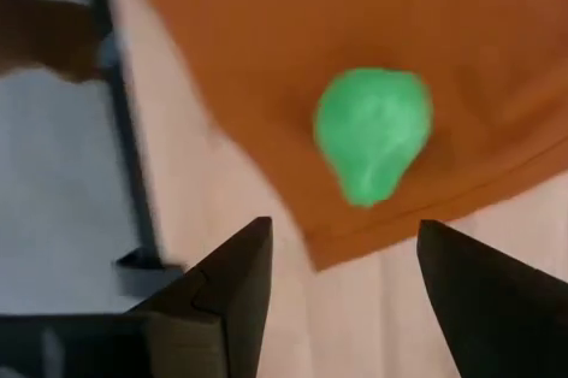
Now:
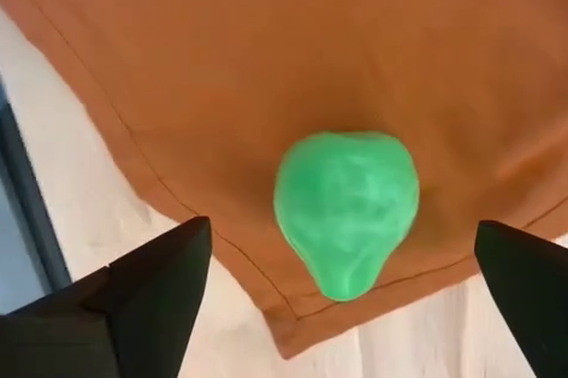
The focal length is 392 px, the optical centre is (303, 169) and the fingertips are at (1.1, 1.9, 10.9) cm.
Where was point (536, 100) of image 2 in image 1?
[536, 54]
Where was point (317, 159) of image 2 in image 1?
[350, 83]
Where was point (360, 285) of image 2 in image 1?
[379, 188]
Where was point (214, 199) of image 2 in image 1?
[270, 127]
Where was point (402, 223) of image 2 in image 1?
[416, 140]
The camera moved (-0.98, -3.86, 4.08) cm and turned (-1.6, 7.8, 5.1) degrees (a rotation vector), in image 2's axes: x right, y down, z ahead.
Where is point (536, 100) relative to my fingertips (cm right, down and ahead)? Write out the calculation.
In image 1: (536, 54)
Lens distortion: small
Corrected for the turn = (536, 54) rotated by (1.6, -7.8, -5.1) degrees = (460, 33)
Parallax in x = 460 - 536 = -76 px
Pixels from centre = 460 - 303 = 157 px
Depth = (focal length * move right - pixels from centre * move ahead) / parallax = (392 * (-0.98) - 157 * 4.08) / (-76) = (-384.16 - 640.56) / (-76) = -1024.72 / (-76) = 13.5 cm
Right of the camera = (x - centre x) * depth / focal length = (536 - 303) * 13.5 / 392 = 8.0 cm
Down from the camera = (y - centre y) * depth / focal length = (100 - 169) * 13.5 / 392 = -2.4 cm
Offset = (right, down, depth) - fingertips = (8.0, -2.4, 13.5) - (1.1, 1.9, 10.9) = (6.9, -4.3, 2.6) cm
Between the fingers? no
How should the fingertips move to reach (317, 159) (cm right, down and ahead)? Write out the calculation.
In image 1: (350, 83)
Lens distortion: small
Corrected for the turn = (350, 83) rotated by (1.6, -7.8, -5.1) degrees = (288, 70)
Parallax in y = 70 - 159 = -89 px
Pixels from centre = 70 - 169 = -99 px
Depth = (focal length * move down - pixels from centre * move ahead) / parallax = (392 * (-3.86) - (-99) * 4.08) / (-89) = (-1513.12 - (-403.92)) / (-89) = -1109.2 / (-89) = 12.5 cm
Right of the camera = (x - centre x) * depth / focal length = (317 - 303) * 12.5 / 392 = 0.4 cm
Down from the camera = (y - centre y) * depth / focal length = (159 - 169) * 12.5 / 392 = -0.3 cm
Offset = (right, down, depth) - fingertips = (0.4, -0.3, 12.5) - (1.1, 1.9, 10.9) = (-0.7, -2.2, 1.6) cm
Between the fingers? no
